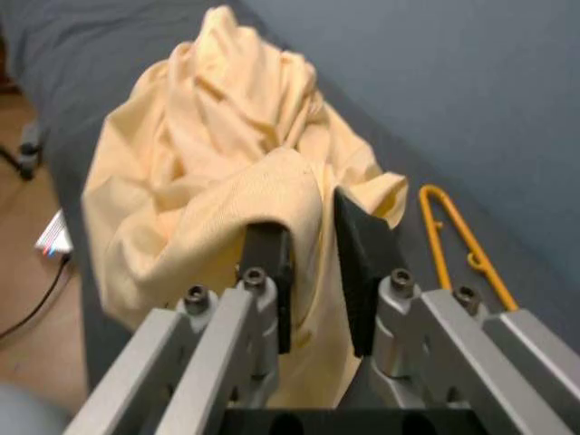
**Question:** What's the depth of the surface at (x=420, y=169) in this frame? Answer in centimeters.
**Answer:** 52.6

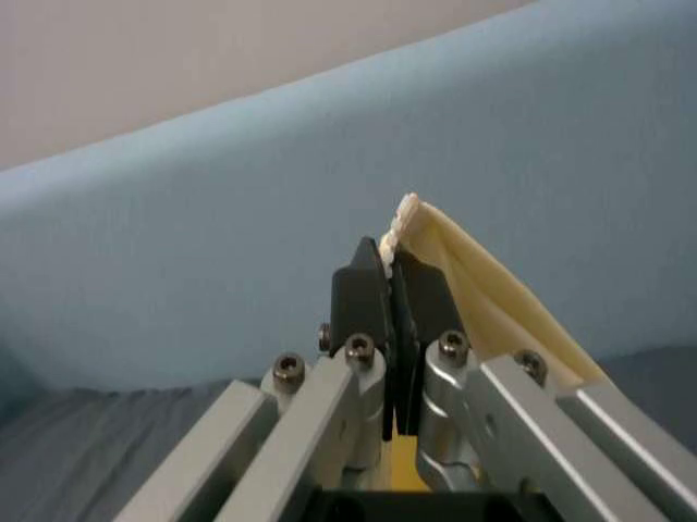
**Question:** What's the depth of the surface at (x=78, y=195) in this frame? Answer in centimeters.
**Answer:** 58.2

